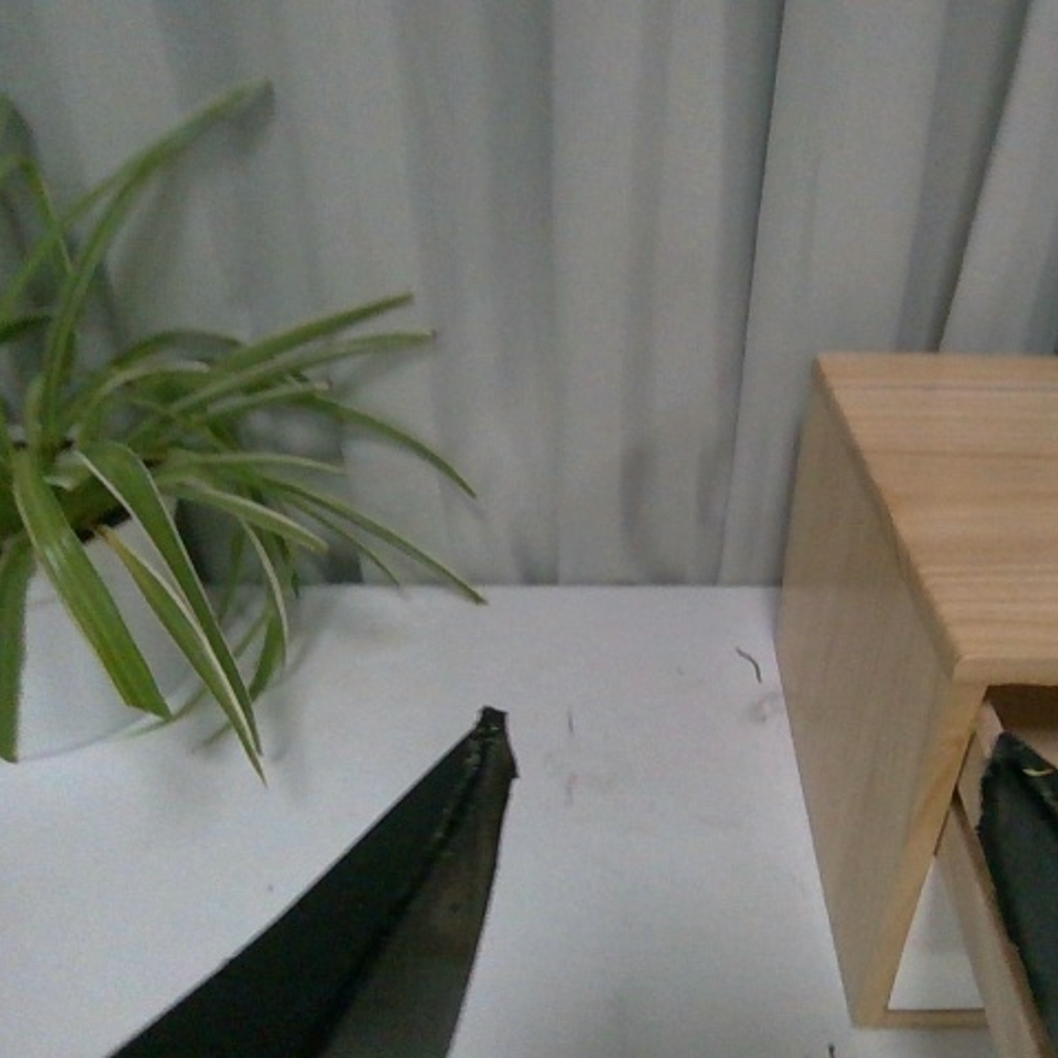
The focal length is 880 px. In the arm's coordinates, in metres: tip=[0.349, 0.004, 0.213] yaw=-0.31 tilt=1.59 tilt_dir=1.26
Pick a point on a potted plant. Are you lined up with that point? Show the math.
Potted plant: pixel (104, 527)
Spot straight below the gripper: below the image
Gap right in the image ≈ -0.273 m
Gap up in the image ≈ 0.303 m
Image right, in the arm's axes = (cos(yaw), sin(yaw)) = (cos(-0.31), sin(-0.31)) = (0.952, -0.305)
Image up, in the arm's axes = (-sin(yaw), cos(yaw)) = (0.305, 0.952)
Move = gap right × image right + gap up × image up = -0.273 × (0.952, -0.305) + 0.303 × (0.305, 0.952) = (-0.167, 0.372) m
Goal = tip + move = (0.349, 0.004) + (-0.167, 0.372) = (0.182, 0.376) m
Length of the move = √((-0.167)² + 0.372²) = 0.408 m
Lined up (within 0.02 m)? 0.408 ≥ 0.02, so no
